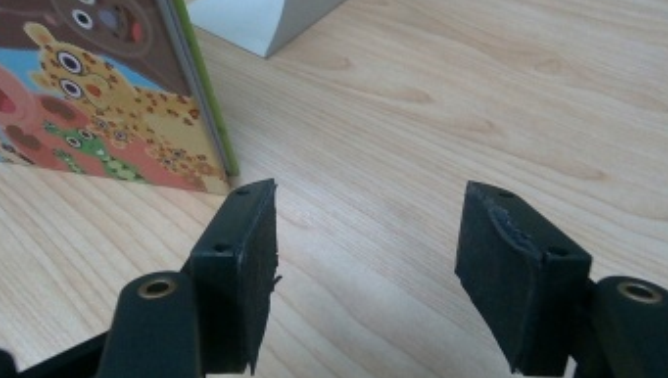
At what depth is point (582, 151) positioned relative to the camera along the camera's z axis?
191 mm

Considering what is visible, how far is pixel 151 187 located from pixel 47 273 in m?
0.053

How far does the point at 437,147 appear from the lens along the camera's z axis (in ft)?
0.643

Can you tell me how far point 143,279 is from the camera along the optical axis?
0.070 meters

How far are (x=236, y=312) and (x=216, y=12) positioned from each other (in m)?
0.247

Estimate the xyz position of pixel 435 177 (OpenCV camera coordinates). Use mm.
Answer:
(44, -5, 186)

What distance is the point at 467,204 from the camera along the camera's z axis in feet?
0.344

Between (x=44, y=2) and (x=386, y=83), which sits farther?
(x=386, y=83)

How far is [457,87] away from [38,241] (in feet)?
0.676

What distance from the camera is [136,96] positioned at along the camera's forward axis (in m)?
0.153

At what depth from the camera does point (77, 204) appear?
186mm

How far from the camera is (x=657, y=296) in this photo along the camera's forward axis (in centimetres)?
6.6

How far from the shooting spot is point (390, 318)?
0.494 feet

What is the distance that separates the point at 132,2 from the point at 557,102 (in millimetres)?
189

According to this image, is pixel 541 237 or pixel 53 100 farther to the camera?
pixel 53 100

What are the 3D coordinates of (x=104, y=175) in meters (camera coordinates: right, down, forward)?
(-0.105, -0.006, 0.193)

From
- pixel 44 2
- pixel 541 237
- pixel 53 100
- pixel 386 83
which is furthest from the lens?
pixel 386 83

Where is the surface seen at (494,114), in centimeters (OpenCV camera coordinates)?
(7.7, -3.6, 20.7)

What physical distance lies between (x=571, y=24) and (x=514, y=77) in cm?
6.1

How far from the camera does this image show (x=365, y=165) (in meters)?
0.192

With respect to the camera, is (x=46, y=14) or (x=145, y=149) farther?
(x=145, y=149)

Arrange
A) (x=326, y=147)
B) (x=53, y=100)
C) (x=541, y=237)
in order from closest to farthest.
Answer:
(x=541, y=237) → (x=53, y=100) → (x=326, y=147)

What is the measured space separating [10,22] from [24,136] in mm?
62
